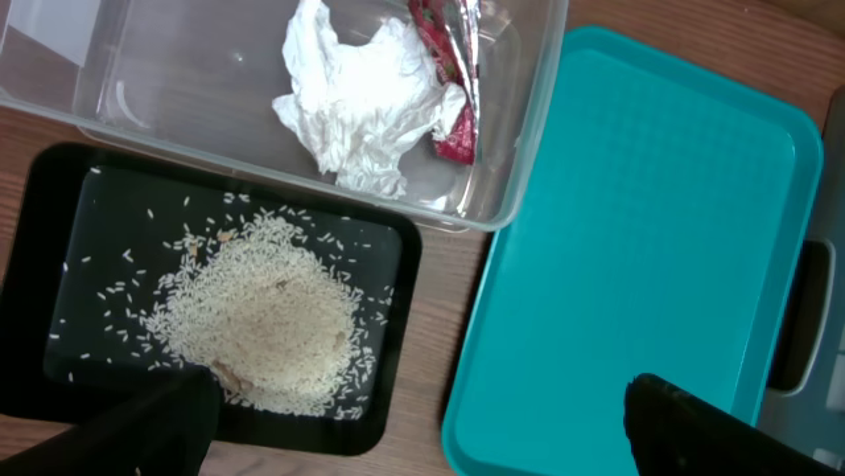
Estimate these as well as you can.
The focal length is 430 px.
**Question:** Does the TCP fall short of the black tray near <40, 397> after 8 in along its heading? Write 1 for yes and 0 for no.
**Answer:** 0

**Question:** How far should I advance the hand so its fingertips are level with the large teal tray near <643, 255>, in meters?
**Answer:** approx. 0.285 m

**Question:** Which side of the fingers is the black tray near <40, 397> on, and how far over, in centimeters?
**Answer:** 28.1 cm left

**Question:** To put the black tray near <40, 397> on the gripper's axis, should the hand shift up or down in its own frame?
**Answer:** down

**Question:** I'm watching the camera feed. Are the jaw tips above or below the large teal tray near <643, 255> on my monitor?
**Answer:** below

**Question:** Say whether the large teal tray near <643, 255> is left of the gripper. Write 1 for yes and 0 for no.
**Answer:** 0

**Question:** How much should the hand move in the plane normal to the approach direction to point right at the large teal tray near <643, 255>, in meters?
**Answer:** 0.208 m right, 0.119 m down

